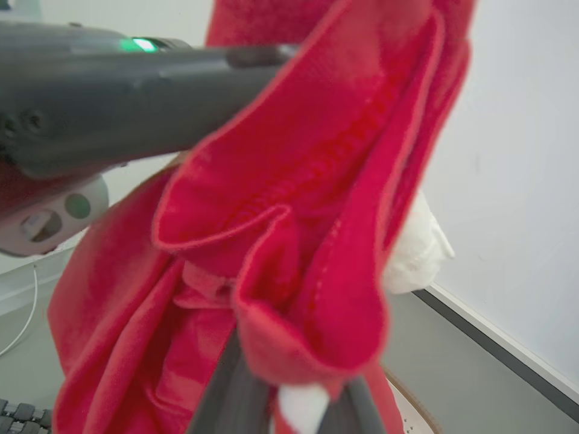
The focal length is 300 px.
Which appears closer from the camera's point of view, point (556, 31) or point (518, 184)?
point (556, 31)

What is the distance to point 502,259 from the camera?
0.558 m

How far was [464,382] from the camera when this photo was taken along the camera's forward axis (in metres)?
0.560

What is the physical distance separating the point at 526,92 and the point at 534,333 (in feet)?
1.466

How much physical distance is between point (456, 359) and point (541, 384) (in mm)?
165

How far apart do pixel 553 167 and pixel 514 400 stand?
44.1 centimetres

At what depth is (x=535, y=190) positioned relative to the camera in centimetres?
47.3

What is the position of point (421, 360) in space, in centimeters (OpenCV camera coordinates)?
(28.5, 31.0, 60.7)

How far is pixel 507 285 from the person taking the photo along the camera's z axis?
22.23 inches

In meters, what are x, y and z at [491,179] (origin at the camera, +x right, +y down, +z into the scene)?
(0.368, -0.069, 0.531)

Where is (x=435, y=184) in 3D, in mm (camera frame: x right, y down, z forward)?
(317, -72, 642)

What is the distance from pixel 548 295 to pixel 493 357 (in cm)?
19.3

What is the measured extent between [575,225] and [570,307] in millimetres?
153

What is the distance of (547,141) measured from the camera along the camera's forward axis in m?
0.438

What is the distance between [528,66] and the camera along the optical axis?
1.418 feet

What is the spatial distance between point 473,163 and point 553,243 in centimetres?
19.4

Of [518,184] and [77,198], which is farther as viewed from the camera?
[518,184]

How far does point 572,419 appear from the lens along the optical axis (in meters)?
0.481

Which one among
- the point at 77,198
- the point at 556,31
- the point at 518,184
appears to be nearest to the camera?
the point at 77,198

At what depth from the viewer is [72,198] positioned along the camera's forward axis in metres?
0.100

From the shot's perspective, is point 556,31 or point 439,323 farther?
point 439,323

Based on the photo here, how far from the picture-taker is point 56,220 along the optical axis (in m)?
0.099

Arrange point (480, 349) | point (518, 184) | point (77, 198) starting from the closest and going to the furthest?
point (77, 198)
point (518, 184)
point (480, 349)
